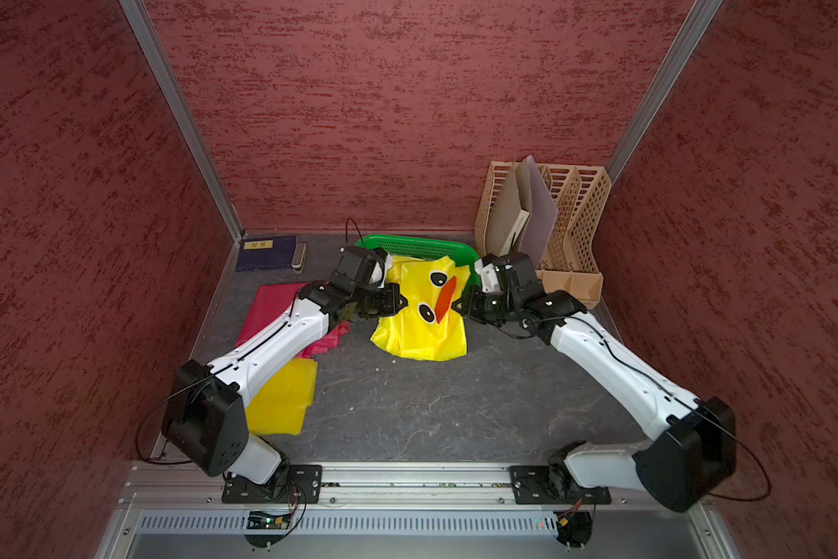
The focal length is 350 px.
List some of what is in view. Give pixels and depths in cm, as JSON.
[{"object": "dark blue book", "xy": [274, 253], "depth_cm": 115.1}]
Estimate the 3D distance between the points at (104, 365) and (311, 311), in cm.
47.2
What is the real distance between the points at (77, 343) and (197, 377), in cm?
38.3
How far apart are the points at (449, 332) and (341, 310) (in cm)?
31.5
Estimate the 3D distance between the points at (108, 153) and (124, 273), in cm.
24.3
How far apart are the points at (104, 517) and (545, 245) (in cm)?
116.2
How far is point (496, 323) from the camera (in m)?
0.691
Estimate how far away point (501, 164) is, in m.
1.051
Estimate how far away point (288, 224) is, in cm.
124.8
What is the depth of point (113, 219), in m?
0.710
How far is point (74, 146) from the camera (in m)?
0.628
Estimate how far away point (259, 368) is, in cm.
46.7
